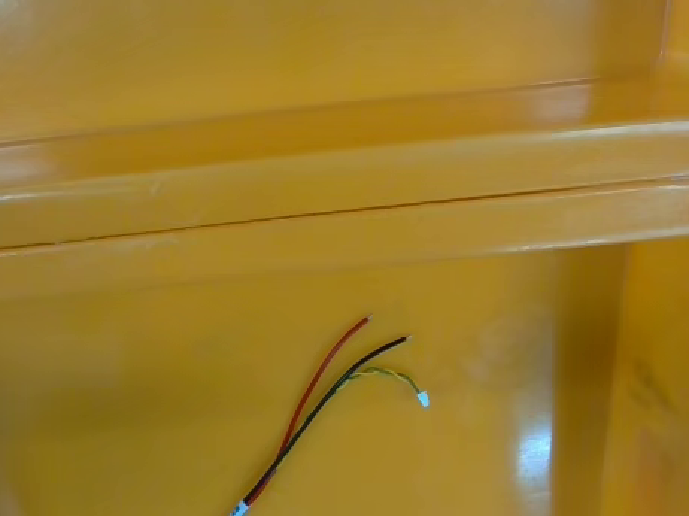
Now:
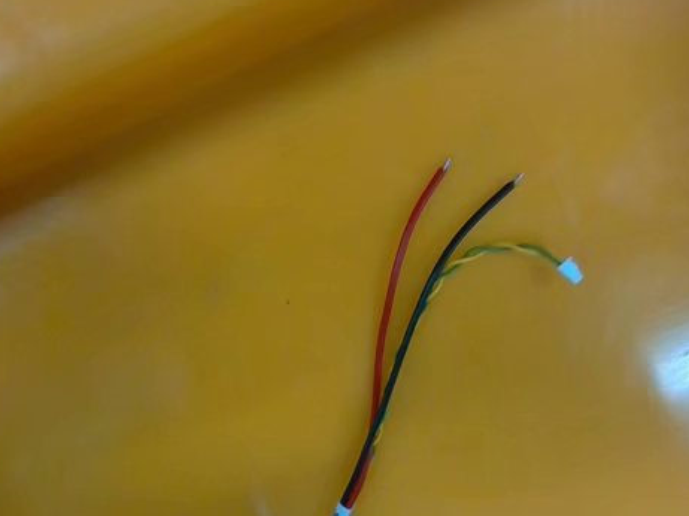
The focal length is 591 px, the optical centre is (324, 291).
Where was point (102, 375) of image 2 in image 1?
[114, 378]
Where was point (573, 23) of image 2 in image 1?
[461, 264]
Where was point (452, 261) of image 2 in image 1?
[357, 372]
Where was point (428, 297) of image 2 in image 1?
[337, 388]
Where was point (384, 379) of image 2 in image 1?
[294, 430]
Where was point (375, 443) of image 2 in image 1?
[277, 468]
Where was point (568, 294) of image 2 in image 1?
[419, 412]
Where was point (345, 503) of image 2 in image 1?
[246, 501]
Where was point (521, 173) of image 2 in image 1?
[410, 334]
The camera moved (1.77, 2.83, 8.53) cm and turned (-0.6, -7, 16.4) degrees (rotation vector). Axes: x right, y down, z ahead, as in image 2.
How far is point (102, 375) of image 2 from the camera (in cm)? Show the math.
Match in image 1: (114, 378)
Lens distortion: small
Without the rotation = (114, 378) rotated by (0.6, 7, -16.4) degrees = (222, 413)
Parallax in x = 222 − 102 = 120 px
Pixels from centre = 222 − 324 = -102 px
Depth = (focal length × move right − pixels from centre × move ahead) / parallax = (591 × 1.77 − (-102) × 8.53) / 120 = (1046.07 − (-870.06)) / 120 = 1916.13 / 120 = 16.0 cm
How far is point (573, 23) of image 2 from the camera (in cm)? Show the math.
Match in image 1: (461, 264)
Lens distortion: small
Without the rotation = (461, 264) rotated by (0.6, 7, -16.4) degrees = (524, 207)
Parallax in y = 207 − 23 = 184 px
Pixels from centre = 207 − 291 = -84 px
Depth = (focal length × move down − pixels from centre × move ahead) / parallax = (591 × 2.83 − (-84) × 8.53) / 184 = (1672.53 − (-716.52)) / 184 = 2389.05 / 184 = 13.0 cm
